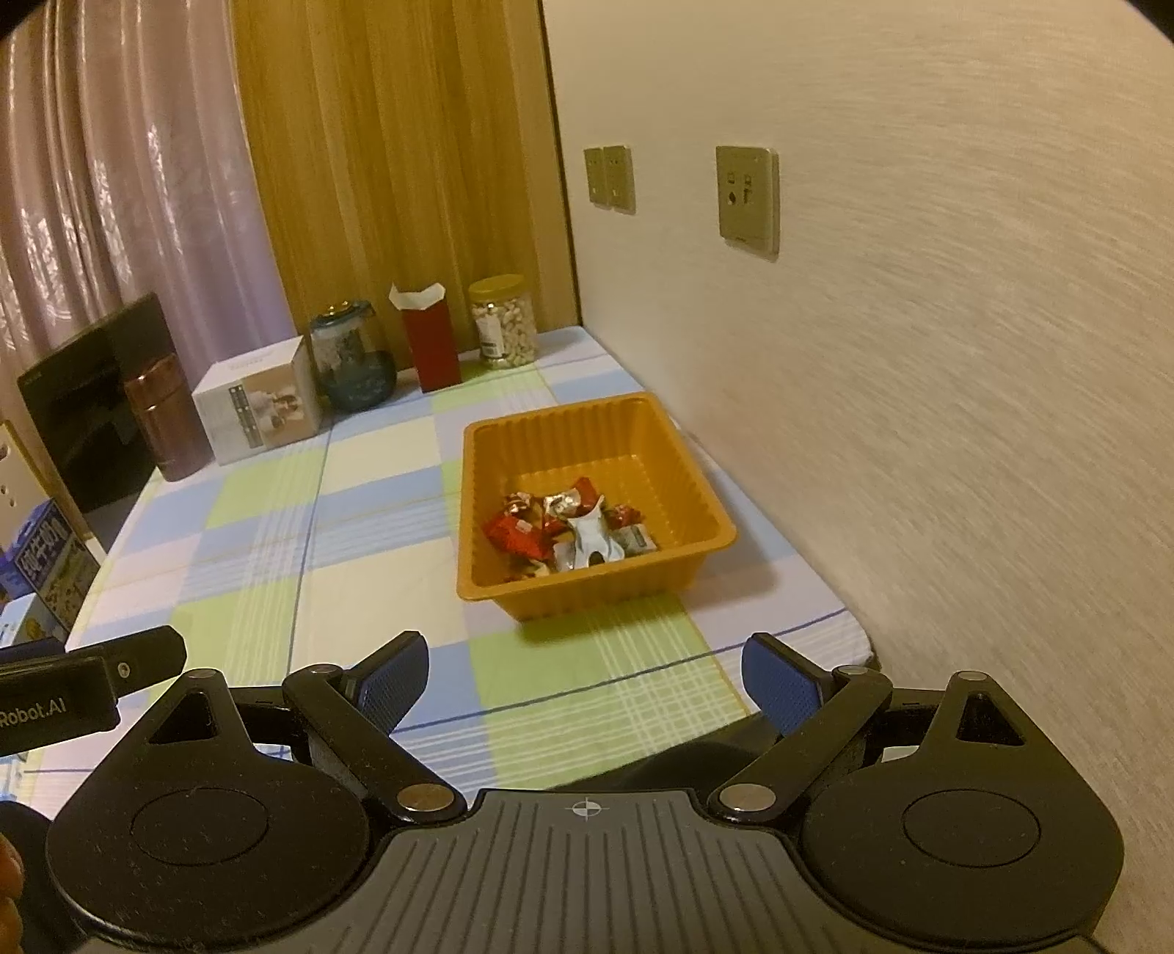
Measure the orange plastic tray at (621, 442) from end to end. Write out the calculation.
Physical size ≈ 21.2 cm
Opposite edges: (459, 529), (707, 481)
Size in the image = √((707 - 459)² + (529 - 481)²) = 253 px
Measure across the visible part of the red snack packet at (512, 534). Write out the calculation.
Physical size ≈ 6.4 cm
Opposite edges: (485, 523), (552, 551)
Size in the image = √((552 - 485)² + (551 - 523)²) = 73 px
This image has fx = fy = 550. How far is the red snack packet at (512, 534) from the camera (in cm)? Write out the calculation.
Distance = focal length · physical size / size in the image = 550 · 6.4 / 73 = 48.2 cm
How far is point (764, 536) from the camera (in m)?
0.486
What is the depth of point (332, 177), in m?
0.694
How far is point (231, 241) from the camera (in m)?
1.304
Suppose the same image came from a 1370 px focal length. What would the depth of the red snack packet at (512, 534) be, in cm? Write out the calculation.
Distance = focal length · physical size / size in the image = 1370 · 6.4 / 73 = 120.1 cm
